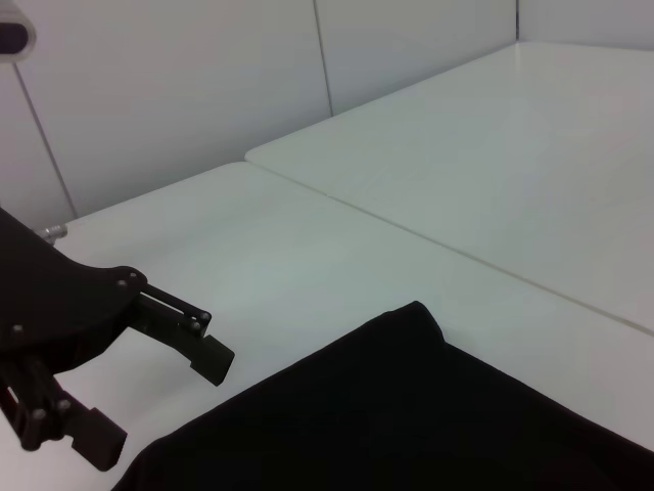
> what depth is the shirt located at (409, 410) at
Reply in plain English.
Roughly 369 millimeters.
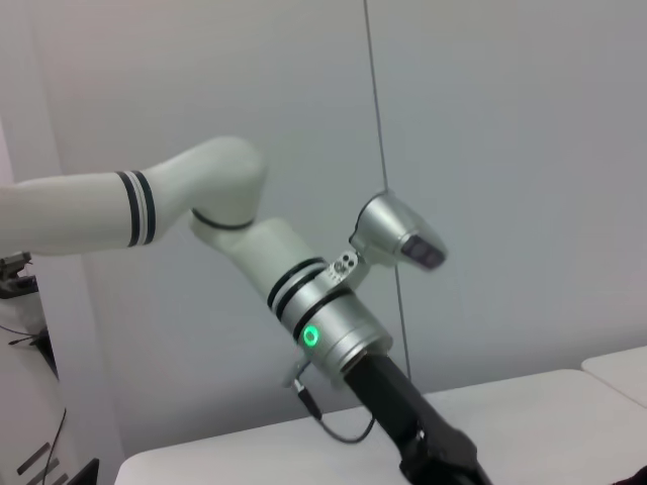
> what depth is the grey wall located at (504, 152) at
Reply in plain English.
Roughly 792 millimeters.
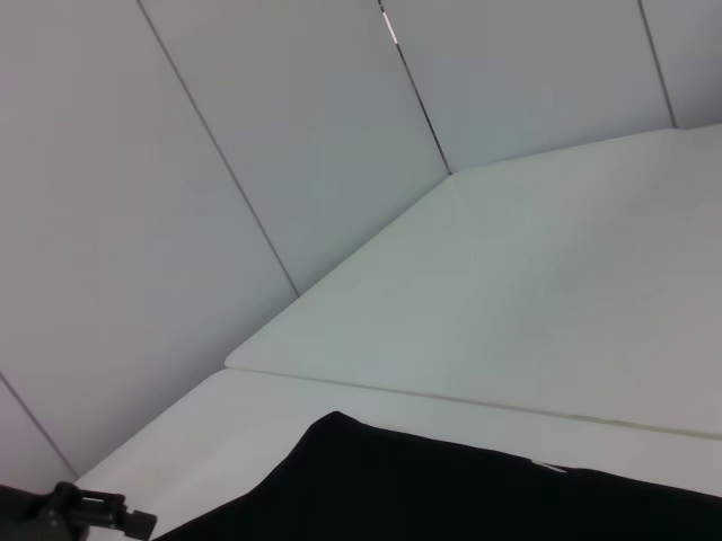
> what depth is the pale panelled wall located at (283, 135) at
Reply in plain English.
Roughly 1010 millimeters.
